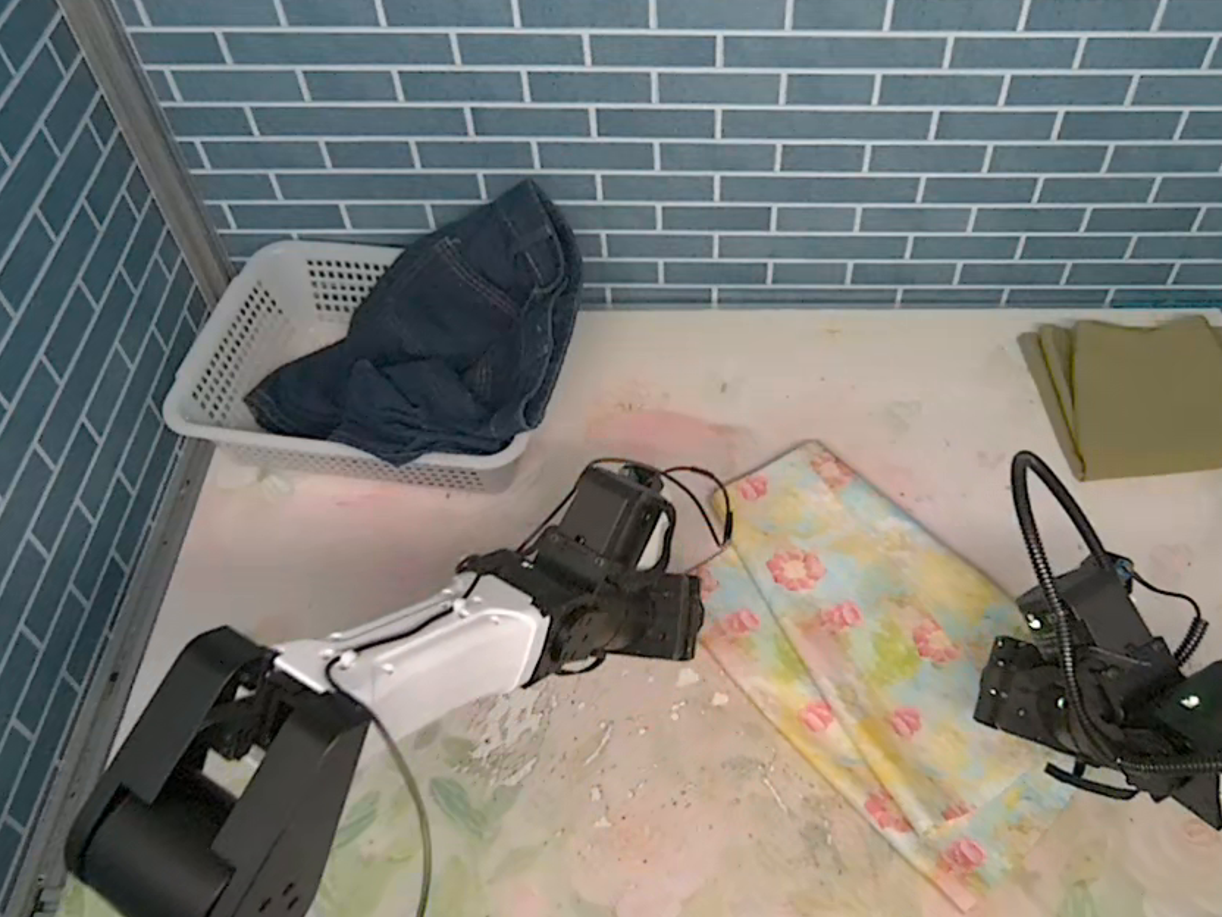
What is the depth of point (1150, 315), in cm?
126.5
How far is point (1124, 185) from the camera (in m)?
1.154
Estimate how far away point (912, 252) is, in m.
1.220
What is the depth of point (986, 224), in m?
1.190
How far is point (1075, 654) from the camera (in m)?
0.660
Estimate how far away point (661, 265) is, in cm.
124.4
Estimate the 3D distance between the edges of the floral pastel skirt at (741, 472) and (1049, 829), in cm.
41.5
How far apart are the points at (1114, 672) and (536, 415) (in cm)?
54.8
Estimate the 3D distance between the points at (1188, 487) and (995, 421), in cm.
20.1
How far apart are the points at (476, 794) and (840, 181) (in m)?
0.696
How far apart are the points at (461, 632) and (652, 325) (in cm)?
67.5
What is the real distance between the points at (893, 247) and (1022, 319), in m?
0.171
